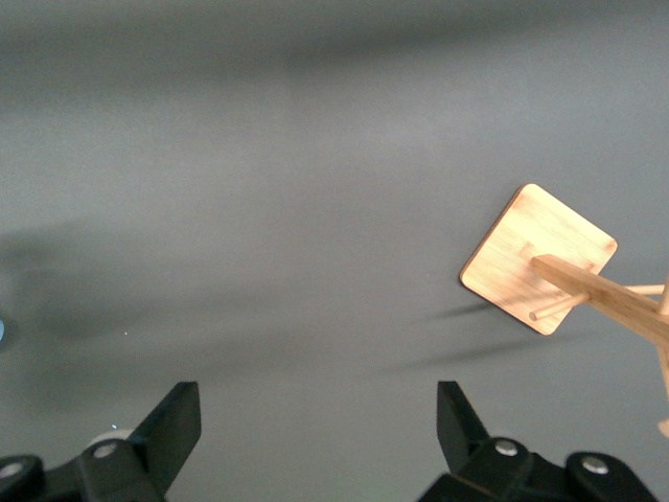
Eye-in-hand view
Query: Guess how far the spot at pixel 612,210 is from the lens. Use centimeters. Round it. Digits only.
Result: 55
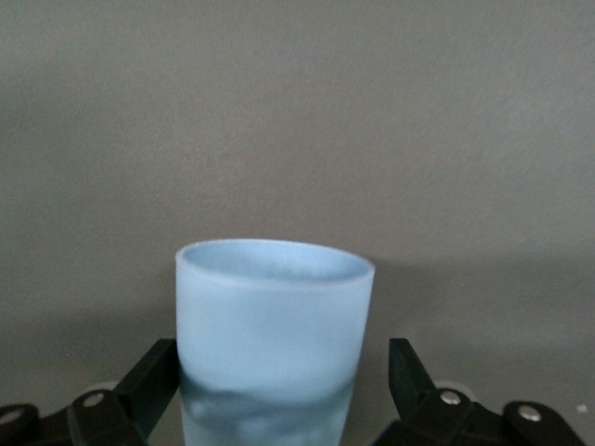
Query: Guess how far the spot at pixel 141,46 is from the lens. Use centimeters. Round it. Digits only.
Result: 20
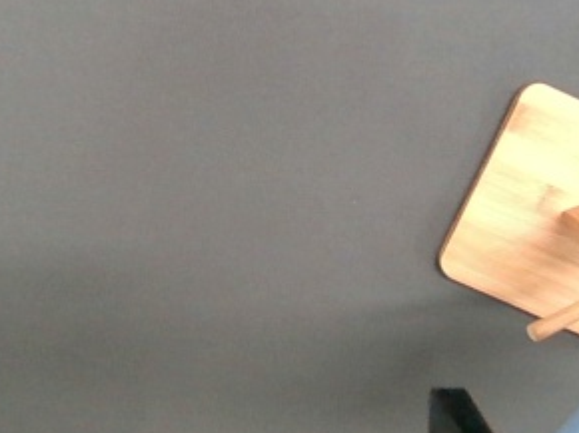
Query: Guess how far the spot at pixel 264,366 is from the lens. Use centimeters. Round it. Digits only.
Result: 63
